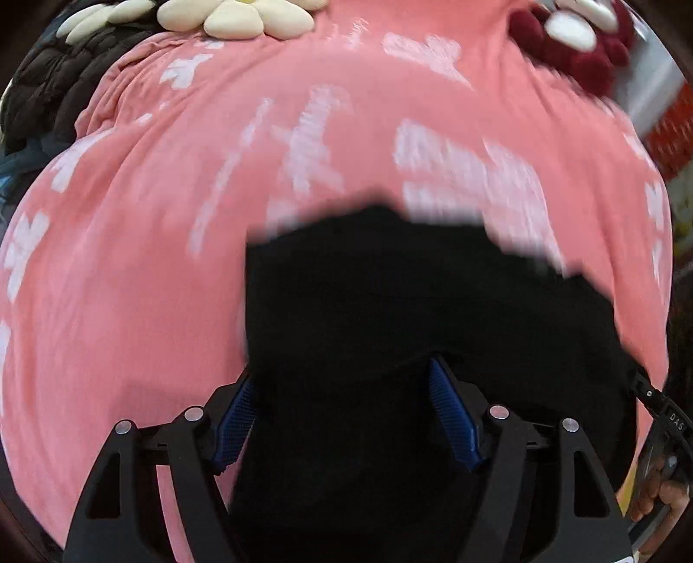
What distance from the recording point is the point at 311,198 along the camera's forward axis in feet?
0.562

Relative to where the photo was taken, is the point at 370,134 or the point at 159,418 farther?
the point at 370,134

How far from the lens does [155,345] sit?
124 mm

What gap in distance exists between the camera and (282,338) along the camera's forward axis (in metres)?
0.127

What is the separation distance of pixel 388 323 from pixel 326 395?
48 mm

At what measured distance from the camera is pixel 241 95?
241 mm

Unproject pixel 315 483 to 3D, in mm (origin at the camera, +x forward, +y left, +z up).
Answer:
(103, 16, -92)

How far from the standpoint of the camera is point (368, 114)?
0.758 ft

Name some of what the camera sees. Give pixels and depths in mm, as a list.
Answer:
- pink blanket [130, 282]: 136 mm

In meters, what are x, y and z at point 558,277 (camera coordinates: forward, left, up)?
(0.188, -0.188, 0.011)

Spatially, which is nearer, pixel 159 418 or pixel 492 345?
pixel 159 418

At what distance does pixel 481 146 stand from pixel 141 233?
34.4 centimetres

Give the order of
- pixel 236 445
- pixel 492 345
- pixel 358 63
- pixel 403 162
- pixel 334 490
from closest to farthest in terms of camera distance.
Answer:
1. pixel 236 445
2. pixel 334 490
3. pixel 492 345
4. pixel 403 162
5. pixel 358 63

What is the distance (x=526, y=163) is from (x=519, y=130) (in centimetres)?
20.2

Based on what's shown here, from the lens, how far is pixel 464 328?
0.146 m

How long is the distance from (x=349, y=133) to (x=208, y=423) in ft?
0.767

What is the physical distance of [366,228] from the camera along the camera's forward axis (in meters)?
0.164

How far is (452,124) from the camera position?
10.29 inches
